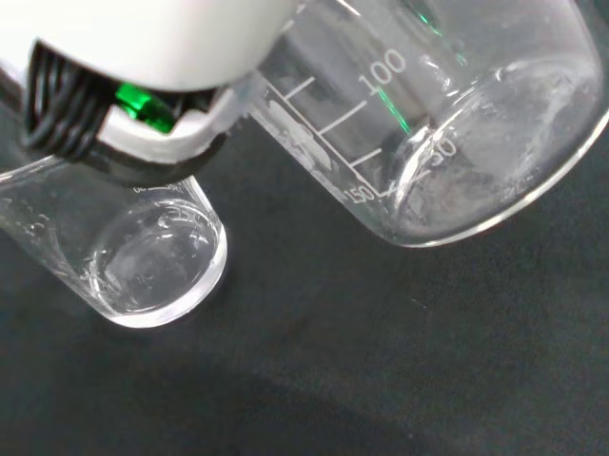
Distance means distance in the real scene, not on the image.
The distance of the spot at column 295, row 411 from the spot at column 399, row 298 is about 58 mm.
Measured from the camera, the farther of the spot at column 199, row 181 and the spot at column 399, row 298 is the spot at column 199, row 181.
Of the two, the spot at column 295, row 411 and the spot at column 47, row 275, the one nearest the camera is the spot at column 295, row 411.
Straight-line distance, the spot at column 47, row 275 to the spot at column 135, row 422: 93 mm.
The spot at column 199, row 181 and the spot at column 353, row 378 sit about 129 mm from each other.
